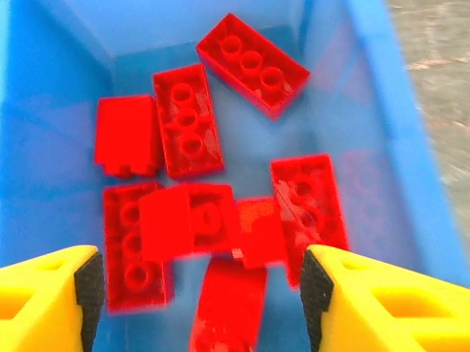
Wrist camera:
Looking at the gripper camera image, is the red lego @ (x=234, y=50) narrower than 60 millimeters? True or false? true
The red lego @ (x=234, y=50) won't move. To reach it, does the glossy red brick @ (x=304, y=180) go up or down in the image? up
